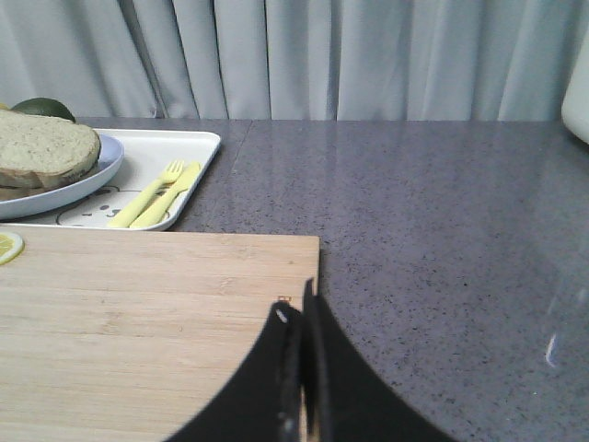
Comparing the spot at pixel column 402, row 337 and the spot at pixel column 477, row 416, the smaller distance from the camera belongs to the spot at pixel column 477, row 416.
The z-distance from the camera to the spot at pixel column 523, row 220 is 46.5 cm.
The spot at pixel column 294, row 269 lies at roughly 36.9 cm from the camera.
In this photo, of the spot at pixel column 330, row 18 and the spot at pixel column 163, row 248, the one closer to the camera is the spot at pixel column 163, row 248.
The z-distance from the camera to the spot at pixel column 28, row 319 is 32.4 cm.
